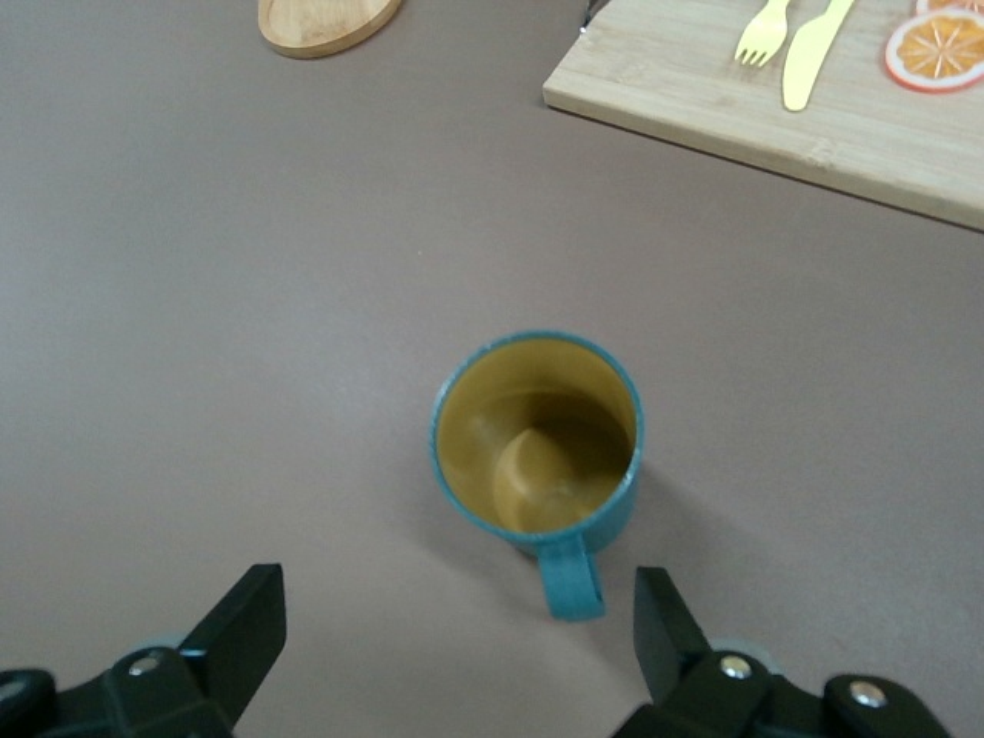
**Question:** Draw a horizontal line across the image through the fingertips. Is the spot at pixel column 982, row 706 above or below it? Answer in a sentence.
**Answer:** The spot at pixel column 982, row 706 appears below the fingertips in the image.

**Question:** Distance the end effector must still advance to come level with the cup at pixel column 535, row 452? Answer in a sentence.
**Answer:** Depth-wise, along the approach, the cup at pixel column 535, row 452 lies in front of the fingers by 15.9cm.

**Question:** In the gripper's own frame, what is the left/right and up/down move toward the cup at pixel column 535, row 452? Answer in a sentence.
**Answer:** Before approaching the cup at pixel column 535, row 452, the arm must first move 3.1cm right and 0.7cm up.

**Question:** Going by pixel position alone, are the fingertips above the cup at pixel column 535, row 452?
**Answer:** No.

